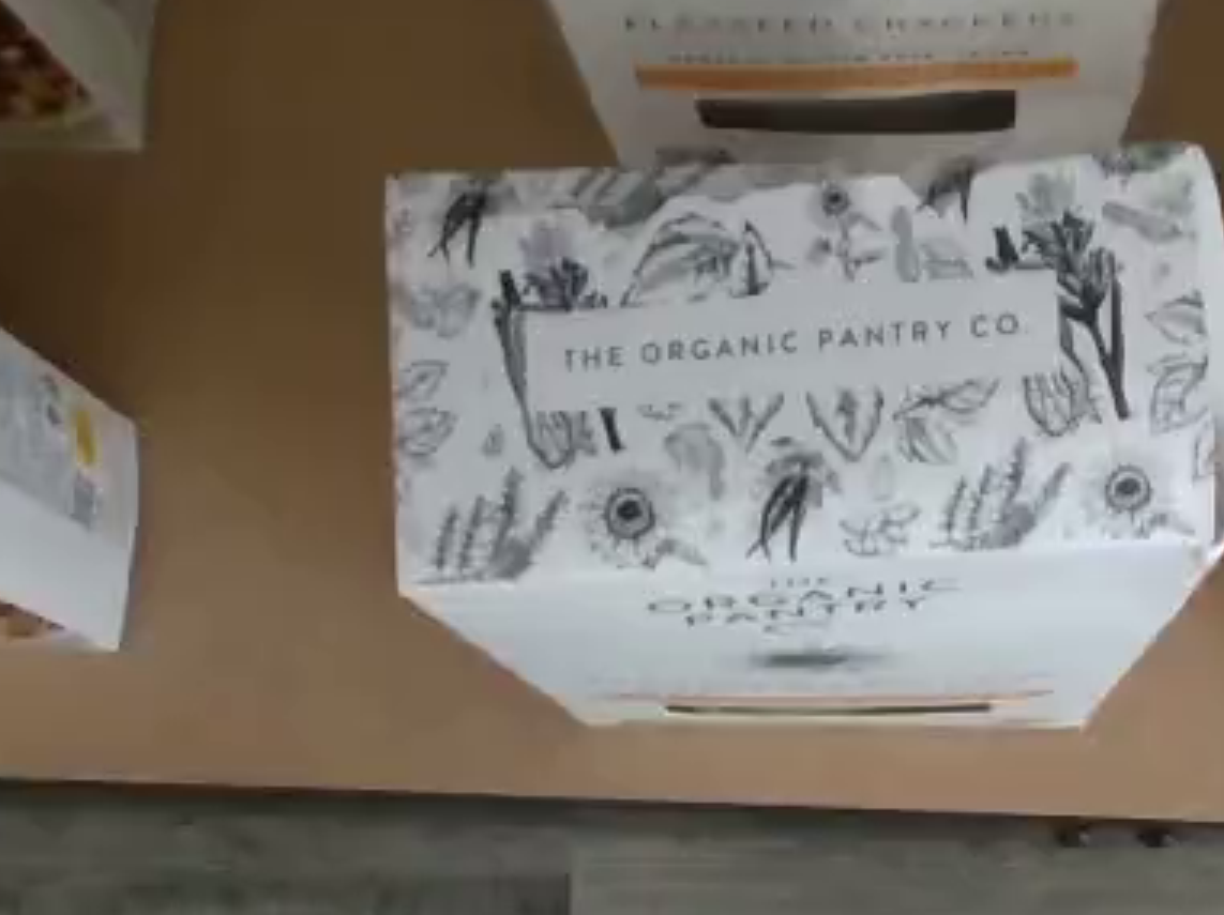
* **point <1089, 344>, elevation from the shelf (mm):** 189
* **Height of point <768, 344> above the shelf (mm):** 187
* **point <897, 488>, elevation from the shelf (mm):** 184
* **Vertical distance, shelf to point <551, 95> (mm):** 0
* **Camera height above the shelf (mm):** 456
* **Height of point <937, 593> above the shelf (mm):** 158
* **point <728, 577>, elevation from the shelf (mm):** 176
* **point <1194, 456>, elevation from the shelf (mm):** 186
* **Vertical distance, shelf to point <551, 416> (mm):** 185
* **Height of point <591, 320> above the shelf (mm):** 186
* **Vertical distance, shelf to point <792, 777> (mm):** 0
